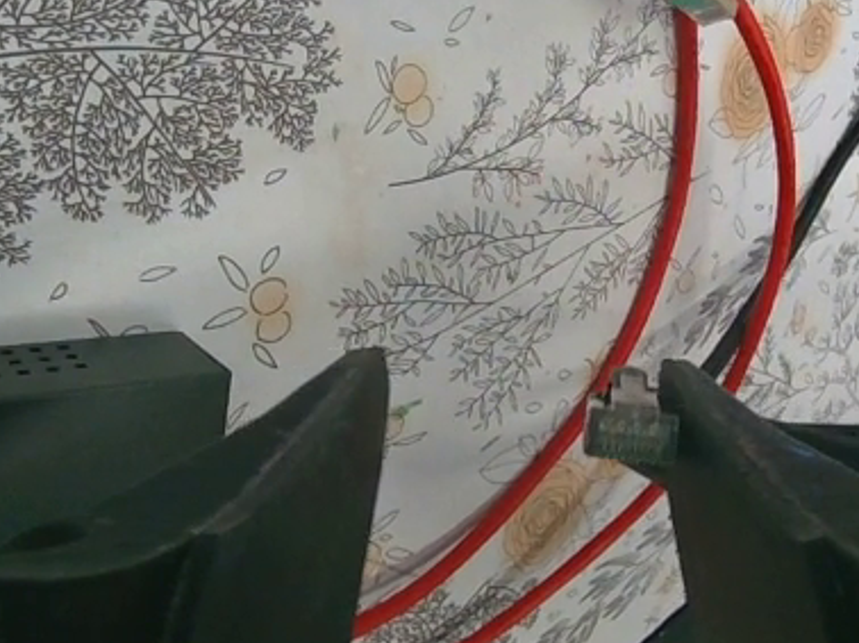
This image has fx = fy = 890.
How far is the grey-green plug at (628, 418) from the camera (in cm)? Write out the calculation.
Real size ≈ 1.3 cm
Opposite edges: (591, 403), (677, 439)
Apparent size = sqrt((677 - 591)^2 + (439 - 403)^2) = 93 px
Depth = focal length * real size / apparent size = 890 * 1.3 / 93 = 12.4 cm
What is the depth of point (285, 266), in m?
0.21
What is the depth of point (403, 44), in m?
0.21
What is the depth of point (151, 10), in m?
0.17
